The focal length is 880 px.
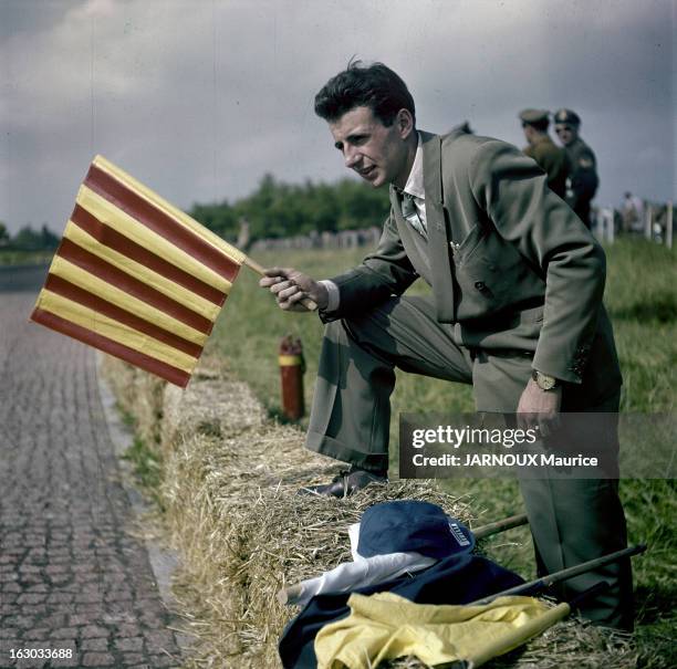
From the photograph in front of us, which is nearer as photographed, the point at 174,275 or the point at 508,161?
the point at 508,161

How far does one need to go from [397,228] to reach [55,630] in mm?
2224

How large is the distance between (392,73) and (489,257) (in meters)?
0.81

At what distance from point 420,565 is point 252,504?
98cm

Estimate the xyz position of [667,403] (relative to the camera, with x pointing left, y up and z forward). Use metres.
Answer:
(-2.05, -0.43, 5.50)

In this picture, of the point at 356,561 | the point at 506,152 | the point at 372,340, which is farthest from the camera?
the point at 372,340

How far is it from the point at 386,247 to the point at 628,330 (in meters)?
4.14

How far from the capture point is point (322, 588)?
251 cm

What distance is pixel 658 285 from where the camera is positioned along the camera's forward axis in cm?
876

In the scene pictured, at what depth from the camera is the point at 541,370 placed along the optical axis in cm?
297

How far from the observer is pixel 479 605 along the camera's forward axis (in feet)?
7.68

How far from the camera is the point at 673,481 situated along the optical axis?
15.2ft

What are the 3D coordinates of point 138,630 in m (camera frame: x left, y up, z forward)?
(0.86, -1.28, 3.81)

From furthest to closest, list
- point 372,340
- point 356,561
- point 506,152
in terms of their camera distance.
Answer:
1. point 372,340
2. point 506,152
3. point 356,561

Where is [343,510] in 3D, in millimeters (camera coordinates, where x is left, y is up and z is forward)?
(-18, -640, 3217)

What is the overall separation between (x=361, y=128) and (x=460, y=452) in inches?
98.0

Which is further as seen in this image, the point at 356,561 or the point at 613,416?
the point at 613,416

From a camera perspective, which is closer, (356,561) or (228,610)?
(356,561)

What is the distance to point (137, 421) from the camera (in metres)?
7.86

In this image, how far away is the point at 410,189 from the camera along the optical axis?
3.40 m

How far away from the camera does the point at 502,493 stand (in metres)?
4.98

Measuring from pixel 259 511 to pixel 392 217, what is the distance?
134 centimetres

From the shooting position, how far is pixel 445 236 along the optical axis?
3.26 m
